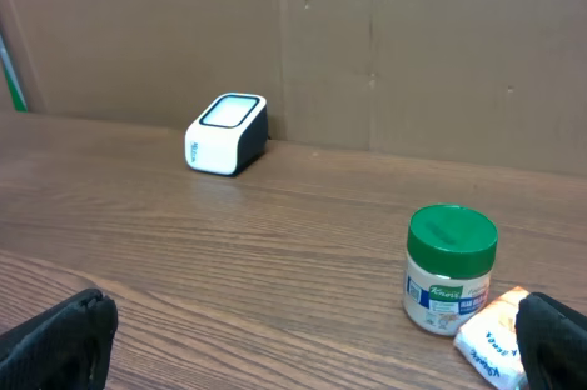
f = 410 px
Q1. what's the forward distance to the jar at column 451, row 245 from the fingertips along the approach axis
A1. about 6.6 inches

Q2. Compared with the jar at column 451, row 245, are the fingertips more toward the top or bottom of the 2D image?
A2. bottom

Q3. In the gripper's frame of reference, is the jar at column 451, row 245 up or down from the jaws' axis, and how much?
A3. down: 4.0 inches

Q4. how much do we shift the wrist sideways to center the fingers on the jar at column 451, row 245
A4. right: 3.5 inches

